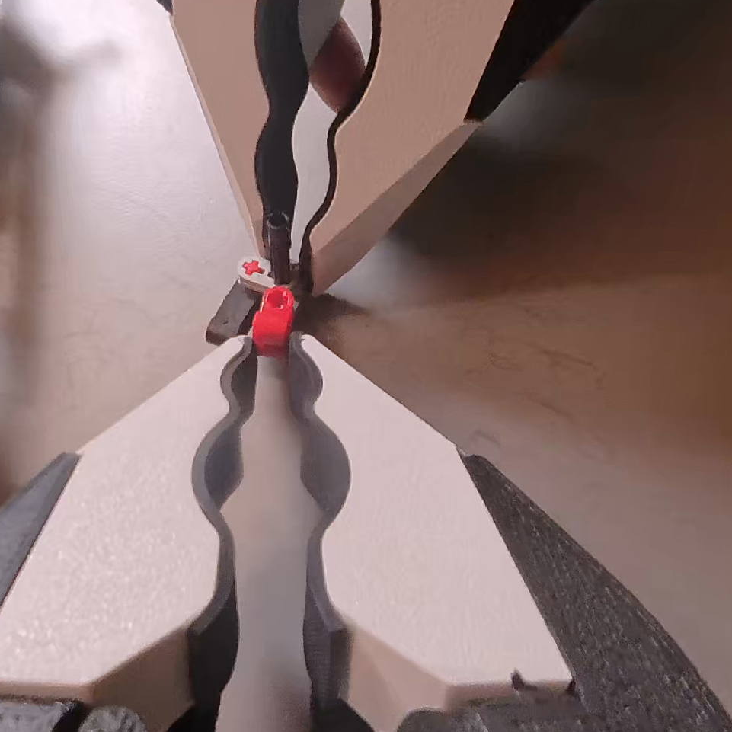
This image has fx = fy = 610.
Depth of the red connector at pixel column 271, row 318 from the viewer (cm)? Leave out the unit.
14.3
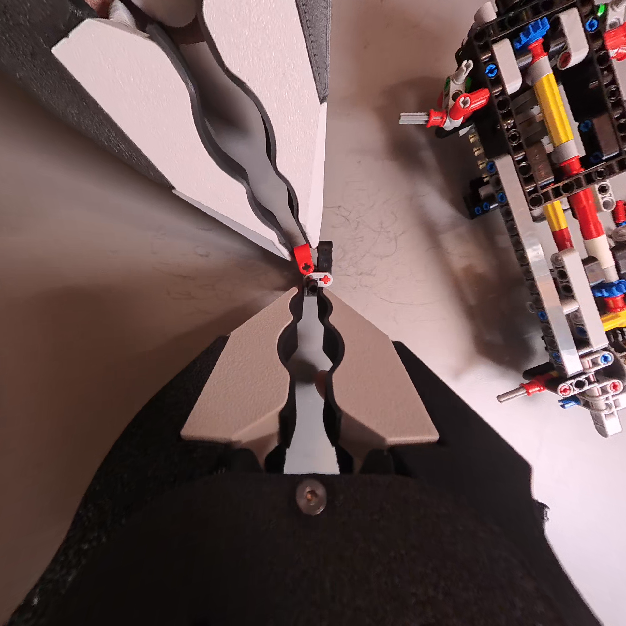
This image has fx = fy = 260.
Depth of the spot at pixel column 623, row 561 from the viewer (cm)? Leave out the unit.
17.7
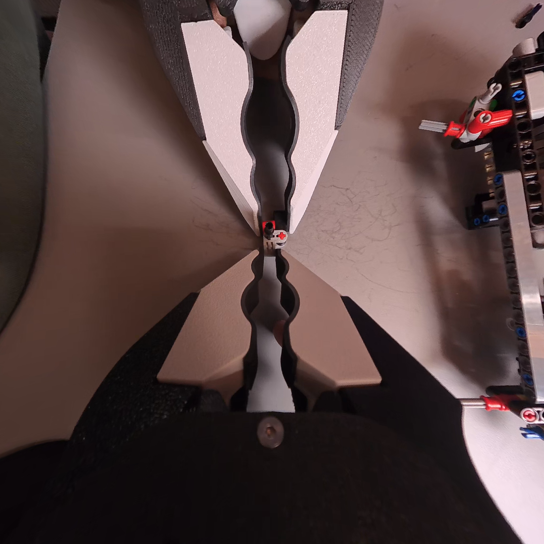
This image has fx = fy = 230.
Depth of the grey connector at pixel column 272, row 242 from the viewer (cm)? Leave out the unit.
14.8
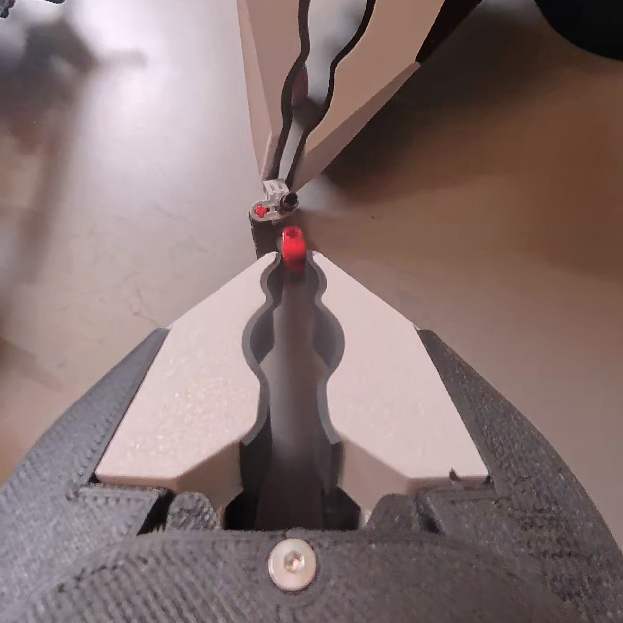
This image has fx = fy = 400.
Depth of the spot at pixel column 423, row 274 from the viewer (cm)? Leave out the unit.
16.1
